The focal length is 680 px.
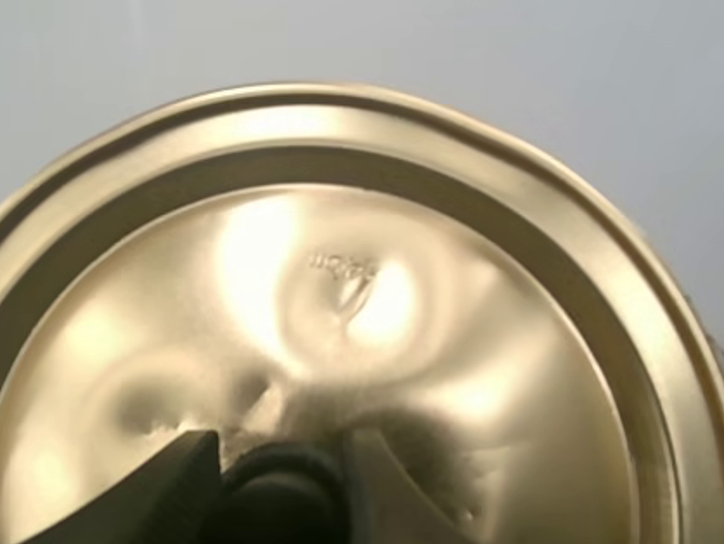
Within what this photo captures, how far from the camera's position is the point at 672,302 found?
13.0 centimetres

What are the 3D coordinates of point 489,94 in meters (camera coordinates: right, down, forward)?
(0.057, -0.079, 0.304)

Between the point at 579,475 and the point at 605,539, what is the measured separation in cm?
1.4

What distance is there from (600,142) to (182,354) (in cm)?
22.8

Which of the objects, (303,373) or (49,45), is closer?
(303,373)

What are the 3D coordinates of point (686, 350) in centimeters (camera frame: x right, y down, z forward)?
(6.3, 1.5, 12.9)

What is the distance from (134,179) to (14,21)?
22.5cm

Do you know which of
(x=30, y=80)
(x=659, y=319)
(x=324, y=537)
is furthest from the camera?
(x=30, y=80)

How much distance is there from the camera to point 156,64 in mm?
305

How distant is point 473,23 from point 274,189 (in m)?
0.202

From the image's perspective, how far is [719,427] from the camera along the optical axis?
5.03 inches

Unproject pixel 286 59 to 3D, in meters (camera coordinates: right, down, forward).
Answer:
(-0.034, -0.095, 0.306)

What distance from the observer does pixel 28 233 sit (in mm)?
136

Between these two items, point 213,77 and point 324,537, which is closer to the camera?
point 324,537

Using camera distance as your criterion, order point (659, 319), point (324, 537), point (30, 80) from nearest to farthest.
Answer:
point (324, 537) < point (659, 319) < point (30, 80)

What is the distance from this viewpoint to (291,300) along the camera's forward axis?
0.142m

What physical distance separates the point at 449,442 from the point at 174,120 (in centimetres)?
8.7

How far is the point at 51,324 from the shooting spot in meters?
0.143

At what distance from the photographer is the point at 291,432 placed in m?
0.140

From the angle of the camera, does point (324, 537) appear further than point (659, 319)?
No

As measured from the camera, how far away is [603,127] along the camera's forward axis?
0.303 metres

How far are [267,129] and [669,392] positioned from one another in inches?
3.74

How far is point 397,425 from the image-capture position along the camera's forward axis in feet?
0.459
